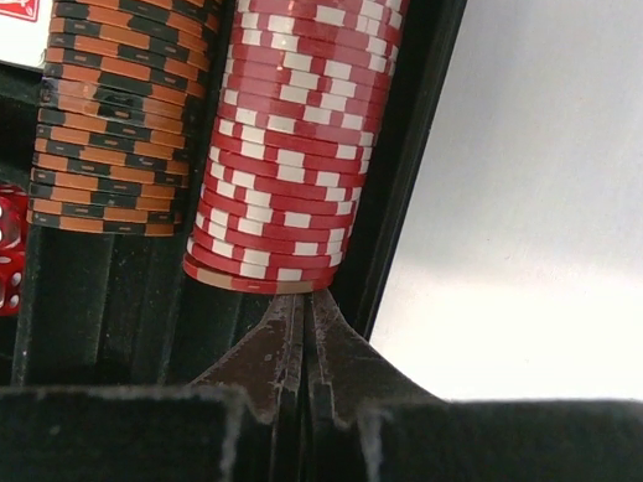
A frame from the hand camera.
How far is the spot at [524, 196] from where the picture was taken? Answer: About 16.1 centimetres.
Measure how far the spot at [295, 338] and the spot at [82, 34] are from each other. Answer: About 8.3 centimetres.
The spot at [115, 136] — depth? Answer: About 12.4 centimetres.
